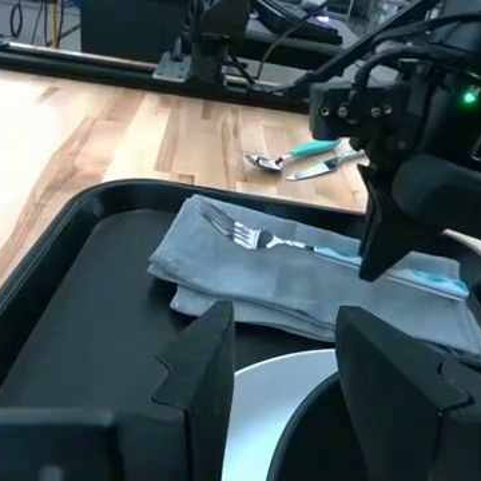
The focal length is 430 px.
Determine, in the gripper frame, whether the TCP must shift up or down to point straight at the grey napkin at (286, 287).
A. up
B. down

B. down

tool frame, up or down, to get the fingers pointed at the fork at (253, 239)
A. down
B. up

A. down

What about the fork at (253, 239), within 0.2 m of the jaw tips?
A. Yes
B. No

B. No

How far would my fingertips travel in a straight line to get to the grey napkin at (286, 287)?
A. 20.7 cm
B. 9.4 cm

A. 20.7 cm

